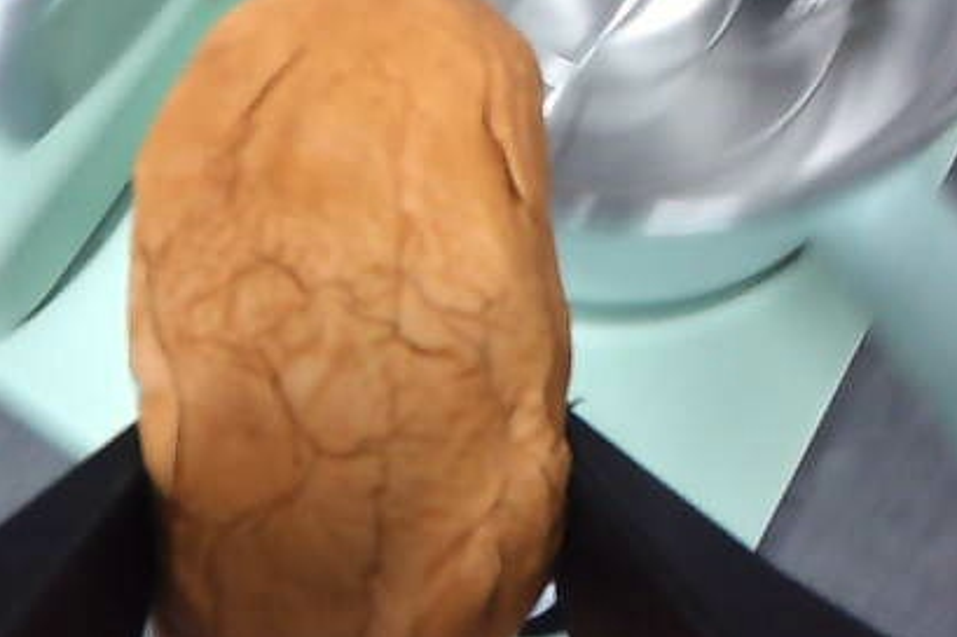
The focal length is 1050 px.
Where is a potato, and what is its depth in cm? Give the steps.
Position in the image: (354, 314)
Opposite edges: (134, 359), (567, 359)
Apparent size = 567 − 134 = 433 px
Real size ≈ 4.4 cm
Depth = focal length × real size / apparent size = 1050 × 4.4 / 433 = 10.7 cm
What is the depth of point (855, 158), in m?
0.191
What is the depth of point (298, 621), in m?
0.101
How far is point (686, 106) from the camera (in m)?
0.247
